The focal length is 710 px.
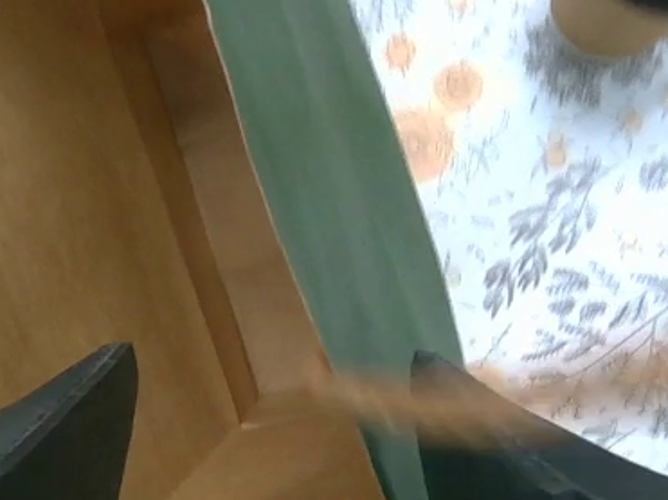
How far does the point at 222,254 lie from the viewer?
0.390 metres

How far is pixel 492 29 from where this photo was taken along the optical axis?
420 mm

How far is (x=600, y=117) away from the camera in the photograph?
1.356 feet

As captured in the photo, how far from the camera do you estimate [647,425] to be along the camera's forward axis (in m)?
0.386

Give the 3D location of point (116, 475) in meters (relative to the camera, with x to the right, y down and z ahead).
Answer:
(-0.042, 0.044, 0.132)

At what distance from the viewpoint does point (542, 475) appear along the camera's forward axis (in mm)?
82

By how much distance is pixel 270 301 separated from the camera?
388mm

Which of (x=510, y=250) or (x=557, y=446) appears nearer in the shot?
(x=557, y=446)

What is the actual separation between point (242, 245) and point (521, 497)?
0.316m

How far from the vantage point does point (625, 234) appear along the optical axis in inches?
15.85

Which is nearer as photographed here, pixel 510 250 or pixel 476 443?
pixel 476 443

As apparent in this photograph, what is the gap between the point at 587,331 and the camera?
0.393 m

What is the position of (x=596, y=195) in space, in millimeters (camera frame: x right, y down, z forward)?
(145, -30, 406)

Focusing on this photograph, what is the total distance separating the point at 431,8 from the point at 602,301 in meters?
0.193

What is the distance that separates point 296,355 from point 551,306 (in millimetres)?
142

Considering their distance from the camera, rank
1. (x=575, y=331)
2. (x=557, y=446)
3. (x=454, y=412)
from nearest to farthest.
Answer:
1. (x=557, y=446)
2. (x=454, y=412)
3. (x=575, y=331)

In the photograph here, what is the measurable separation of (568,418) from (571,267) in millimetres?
82

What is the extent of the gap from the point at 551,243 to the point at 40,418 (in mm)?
345

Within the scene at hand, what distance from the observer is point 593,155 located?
409mm

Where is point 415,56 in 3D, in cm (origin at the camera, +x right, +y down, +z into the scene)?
(4.6, -11.1, 41.6)

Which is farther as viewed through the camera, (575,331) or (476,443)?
(575,331)

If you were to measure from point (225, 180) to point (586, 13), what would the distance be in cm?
20.7

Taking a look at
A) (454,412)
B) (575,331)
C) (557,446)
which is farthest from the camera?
(575,331)
